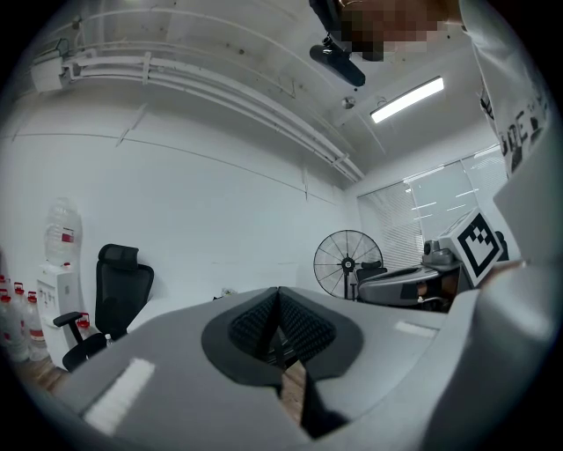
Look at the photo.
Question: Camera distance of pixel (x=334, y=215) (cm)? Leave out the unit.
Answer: 242.0

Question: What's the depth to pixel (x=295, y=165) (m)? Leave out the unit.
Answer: 2.117

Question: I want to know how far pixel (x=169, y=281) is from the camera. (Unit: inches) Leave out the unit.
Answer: 33.1

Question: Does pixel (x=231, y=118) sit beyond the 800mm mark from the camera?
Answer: yes

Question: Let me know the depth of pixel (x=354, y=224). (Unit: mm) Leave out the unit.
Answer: 2620

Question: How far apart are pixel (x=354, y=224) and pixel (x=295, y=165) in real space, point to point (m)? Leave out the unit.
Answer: 1.757

